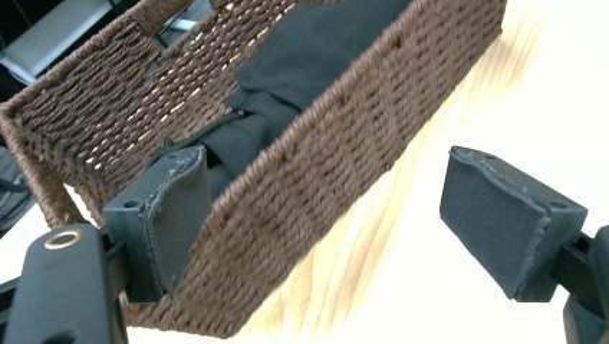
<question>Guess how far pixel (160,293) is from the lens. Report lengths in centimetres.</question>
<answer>Approximately 7.3 centimetres</answer>
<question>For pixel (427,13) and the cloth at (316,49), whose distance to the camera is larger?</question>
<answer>The cloth at (316,49)</answer>
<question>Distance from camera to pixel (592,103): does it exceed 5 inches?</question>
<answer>Yes</answer>
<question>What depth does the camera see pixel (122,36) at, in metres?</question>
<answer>Approximately 0.310 metres</answer>
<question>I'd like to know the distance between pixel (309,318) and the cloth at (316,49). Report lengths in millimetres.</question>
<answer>Approximately 224 millimetres</answer>
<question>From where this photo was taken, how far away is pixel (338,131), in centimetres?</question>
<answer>Approximately 19.5 centimetres</answer>
